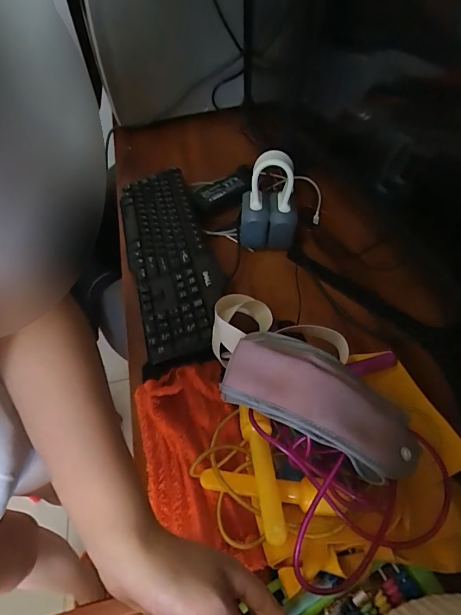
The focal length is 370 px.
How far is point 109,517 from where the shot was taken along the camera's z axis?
0.265m

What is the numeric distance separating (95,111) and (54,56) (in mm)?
156

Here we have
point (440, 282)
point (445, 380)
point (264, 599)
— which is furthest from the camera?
point (440, 282)

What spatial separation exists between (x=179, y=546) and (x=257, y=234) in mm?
498

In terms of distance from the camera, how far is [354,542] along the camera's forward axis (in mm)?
345

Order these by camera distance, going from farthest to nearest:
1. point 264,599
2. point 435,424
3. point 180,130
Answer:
point 180,130 → point 435,424 → point 264,599

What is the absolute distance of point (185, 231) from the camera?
66.8 cm

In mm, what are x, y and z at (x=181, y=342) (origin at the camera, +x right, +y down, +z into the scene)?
(-68, 48, 519)

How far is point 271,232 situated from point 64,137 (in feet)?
2.596

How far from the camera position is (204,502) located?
1.349 feet

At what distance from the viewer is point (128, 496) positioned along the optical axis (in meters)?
0.272

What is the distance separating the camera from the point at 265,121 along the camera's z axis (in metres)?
0.884

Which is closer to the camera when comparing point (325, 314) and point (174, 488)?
point (174, 488)

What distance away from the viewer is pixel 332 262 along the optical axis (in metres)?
0.692

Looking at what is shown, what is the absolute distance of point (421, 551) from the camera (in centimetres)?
35.4

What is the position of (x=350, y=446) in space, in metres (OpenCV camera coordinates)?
(0.102, 0.118, 0.319)

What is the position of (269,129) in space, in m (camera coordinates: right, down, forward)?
(0.089, -0.409, 0.863)

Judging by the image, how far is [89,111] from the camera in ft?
3.501

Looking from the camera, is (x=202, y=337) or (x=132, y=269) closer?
(x=202, y=337)

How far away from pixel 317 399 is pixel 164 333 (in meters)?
0.268

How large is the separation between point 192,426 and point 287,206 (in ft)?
1.264

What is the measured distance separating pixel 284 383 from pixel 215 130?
78.8 centimetres

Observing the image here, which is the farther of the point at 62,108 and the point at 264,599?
the point at 62,108
